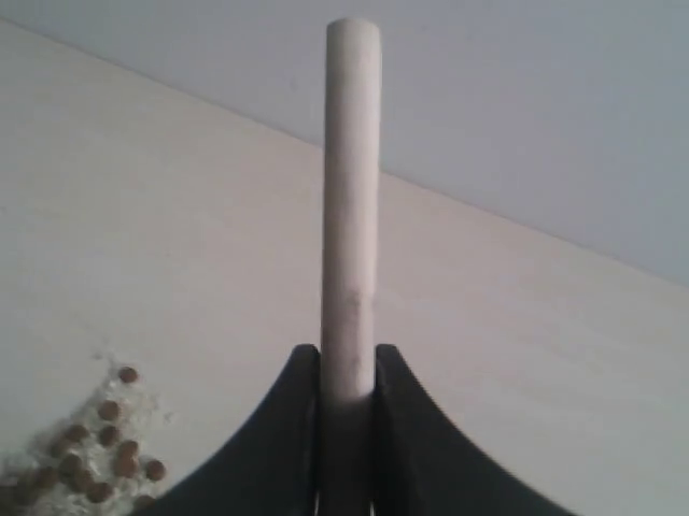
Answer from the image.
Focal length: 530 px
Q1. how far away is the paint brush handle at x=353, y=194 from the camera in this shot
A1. 9.0 centimeters

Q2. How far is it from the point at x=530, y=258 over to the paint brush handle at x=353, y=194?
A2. 37.8 centimeters

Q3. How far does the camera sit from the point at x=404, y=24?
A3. 42.1 centimeters

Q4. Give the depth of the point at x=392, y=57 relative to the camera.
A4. 43.7 centimeters

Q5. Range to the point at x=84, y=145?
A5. 38.2 centimeters

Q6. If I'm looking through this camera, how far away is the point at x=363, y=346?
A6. 9.2 centimeters

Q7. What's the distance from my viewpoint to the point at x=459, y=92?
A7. 43.9 centimeters

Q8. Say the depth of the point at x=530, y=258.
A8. 43.6 centimeters

